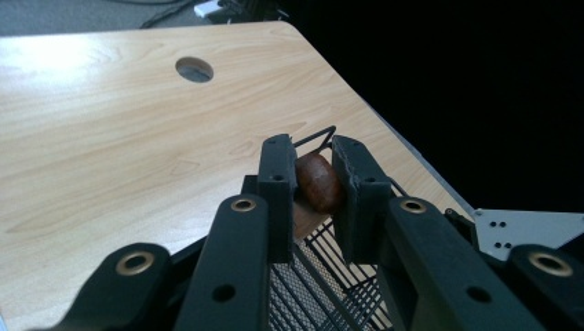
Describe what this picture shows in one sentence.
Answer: A dark robotic gripper holds a rounded brown object above a black wire mesh item, beside a light wood-look tabletop.
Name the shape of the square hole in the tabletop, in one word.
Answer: Round.
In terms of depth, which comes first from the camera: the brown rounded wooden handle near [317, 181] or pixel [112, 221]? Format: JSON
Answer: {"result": "brown rounded wooden handle near [317, 181]"}
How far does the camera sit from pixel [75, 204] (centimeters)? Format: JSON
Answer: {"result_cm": 24.9}
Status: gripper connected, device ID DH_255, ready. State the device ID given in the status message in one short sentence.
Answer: The device ID is DH_255.
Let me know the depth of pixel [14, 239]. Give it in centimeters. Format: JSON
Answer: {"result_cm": 22.0}
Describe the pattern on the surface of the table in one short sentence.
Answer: The tabletop has a light wood-grain pattern.
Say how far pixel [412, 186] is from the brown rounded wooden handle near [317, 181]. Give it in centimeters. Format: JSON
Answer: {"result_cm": 38.6}
